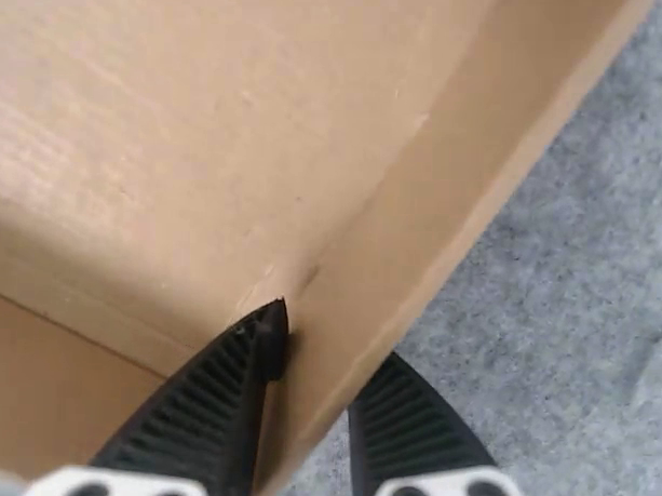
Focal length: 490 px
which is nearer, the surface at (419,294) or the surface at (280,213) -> The surface at (419,294)
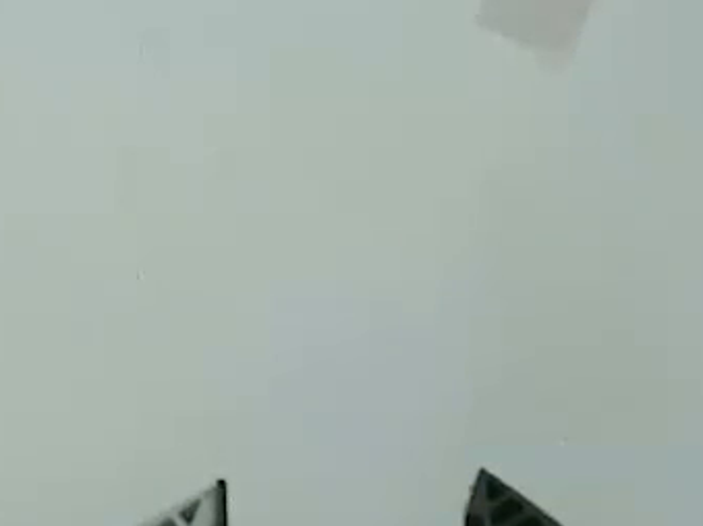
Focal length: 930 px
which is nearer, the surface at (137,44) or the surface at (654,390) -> The surface at (137,44)
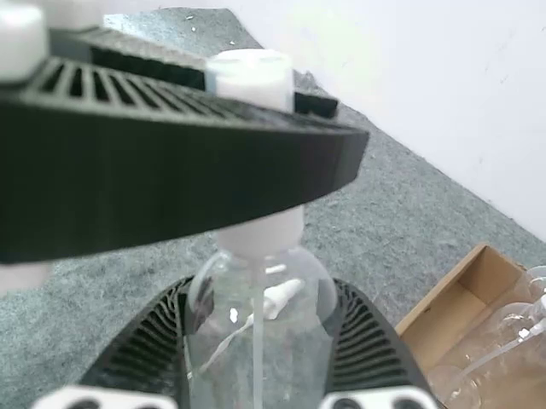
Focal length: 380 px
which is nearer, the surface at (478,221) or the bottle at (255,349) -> The bottle at (255,349)
